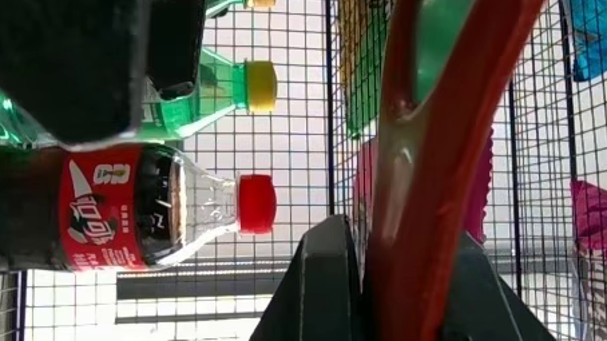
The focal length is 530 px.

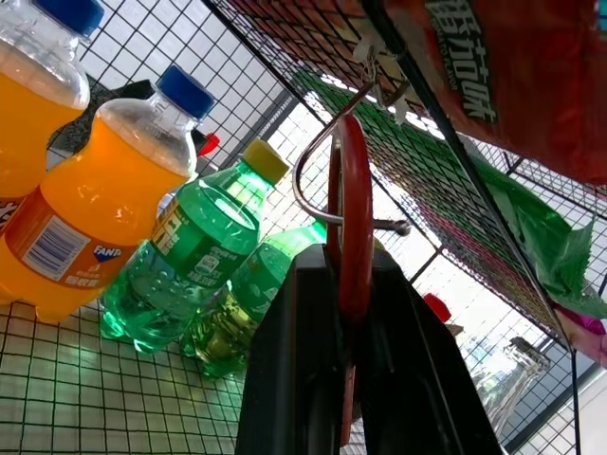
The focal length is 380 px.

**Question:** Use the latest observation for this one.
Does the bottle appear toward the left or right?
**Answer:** left

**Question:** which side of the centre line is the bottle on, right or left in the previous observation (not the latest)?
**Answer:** left

